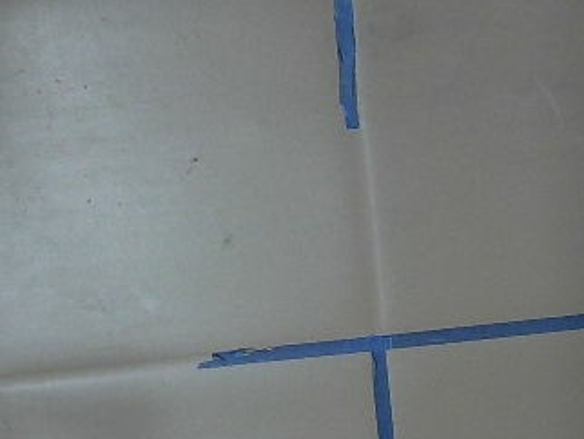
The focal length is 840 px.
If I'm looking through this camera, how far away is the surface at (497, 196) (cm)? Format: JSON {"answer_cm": 48.5}
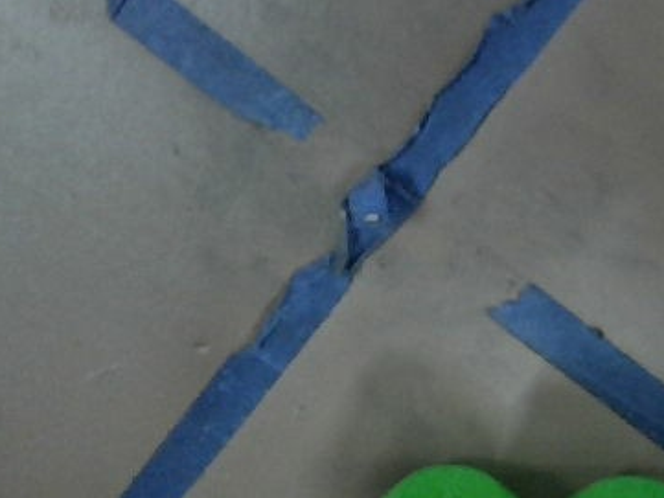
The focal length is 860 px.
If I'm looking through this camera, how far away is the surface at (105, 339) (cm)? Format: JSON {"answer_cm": 17.2}
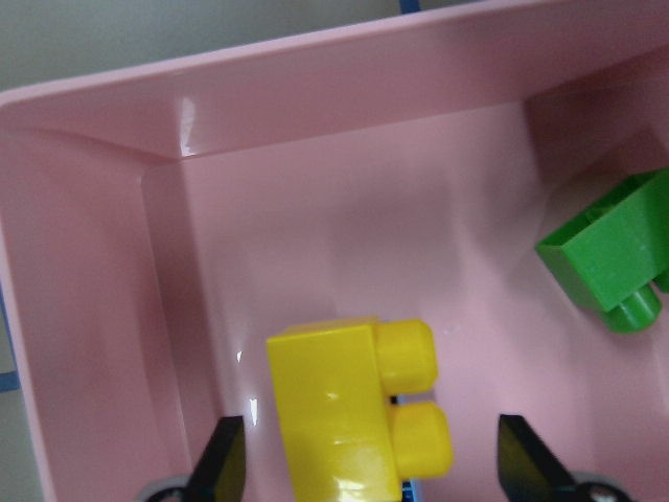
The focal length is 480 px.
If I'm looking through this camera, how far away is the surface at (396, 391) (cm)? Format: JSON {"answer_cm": 17.2}
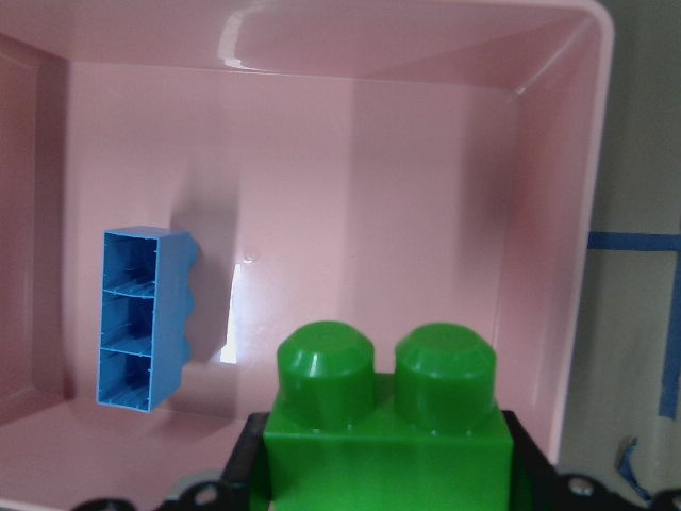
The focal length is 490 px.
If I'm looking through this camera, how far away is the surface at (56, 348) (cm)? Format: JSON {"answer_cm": 33.1}
